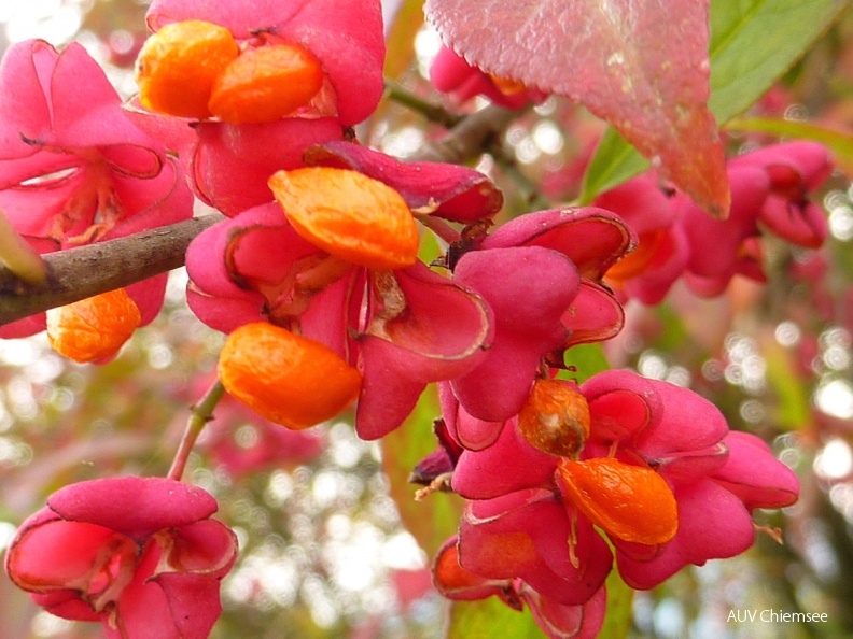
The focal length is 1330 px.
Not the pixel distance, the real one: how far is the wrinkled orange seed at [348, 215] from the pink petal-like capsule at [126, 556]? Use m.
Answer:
About 0.03 m apart.
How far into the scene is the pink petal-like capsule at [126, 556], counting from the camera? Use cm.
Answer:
Maybe 8 cm.
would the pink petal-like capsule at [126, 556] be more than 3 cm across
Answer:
no
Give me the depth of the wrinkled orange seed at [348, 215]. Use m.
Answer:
The depth is 0.06 m.
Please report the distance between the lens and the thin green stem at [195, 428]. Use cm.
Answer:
Maybe 9 cm.
